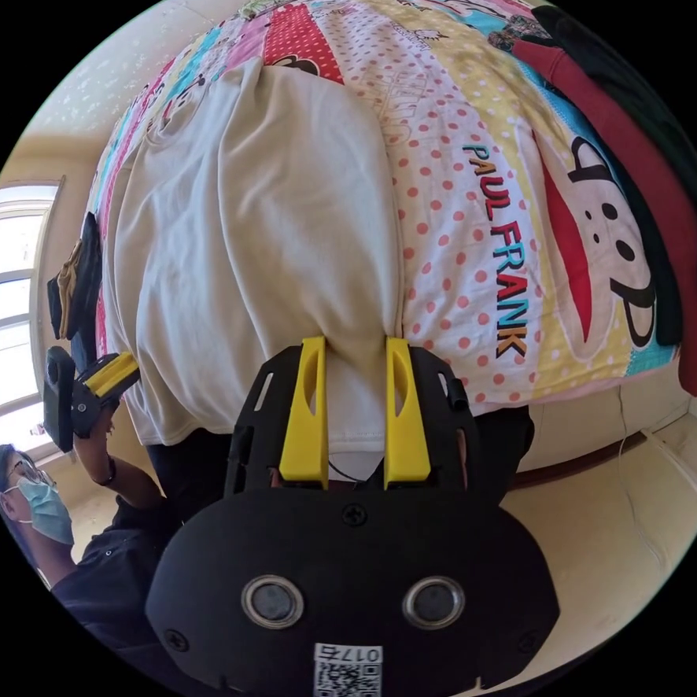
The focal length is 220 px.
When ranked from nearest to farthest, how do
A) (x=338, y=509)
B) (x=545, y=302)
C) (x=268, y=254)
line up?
(x=338, y=509)
(x=545, y=302)
(x=268, y=254)

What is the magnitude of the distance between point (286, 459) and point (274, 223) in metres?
0.166

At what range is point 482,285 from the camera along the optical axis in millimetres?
132

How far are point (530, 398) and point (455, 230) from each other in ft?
0.470

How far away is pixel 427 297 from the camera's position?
0.147 m

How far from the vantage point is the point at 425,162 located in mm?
130

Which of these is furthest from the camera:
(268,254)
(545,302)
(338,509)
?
(268,254)

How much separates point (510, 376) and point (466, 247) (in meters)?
0.102

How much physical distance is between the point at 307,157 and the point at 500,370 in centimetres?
23.1

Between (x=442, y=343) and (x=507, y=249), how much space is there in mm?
84

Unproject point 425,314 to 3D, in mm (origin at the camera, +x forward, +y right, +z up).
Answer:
(150, 55, 25)

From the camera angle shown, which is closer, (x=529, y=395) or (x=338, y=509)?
(x=338, y=509)

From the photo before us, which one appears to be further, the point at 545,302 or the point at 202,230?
the point at 202,230

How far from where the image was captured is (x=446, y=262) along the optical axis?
0.138 m

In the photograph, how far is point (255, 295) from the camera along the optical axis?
0.161 meters

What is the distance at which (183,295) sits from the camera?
0.199 meters

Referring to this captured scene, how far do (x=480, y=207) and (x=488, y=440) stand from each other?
216mm

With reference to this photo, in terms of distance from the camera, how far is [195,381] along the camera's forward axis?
8.38 inches

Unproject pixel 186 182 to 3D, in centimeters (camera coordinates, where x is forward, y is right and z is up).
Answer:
(19.1, -21.4, 21.6)

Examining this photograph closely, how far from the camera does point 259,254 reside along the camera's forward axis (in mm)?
159

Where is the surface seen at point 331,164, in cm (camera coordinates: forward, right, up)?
(13.8, -1.4, 14.6)

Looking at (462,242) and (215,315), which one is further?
(215,315)

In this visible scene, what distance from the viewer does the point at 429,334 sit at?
15.2 cm
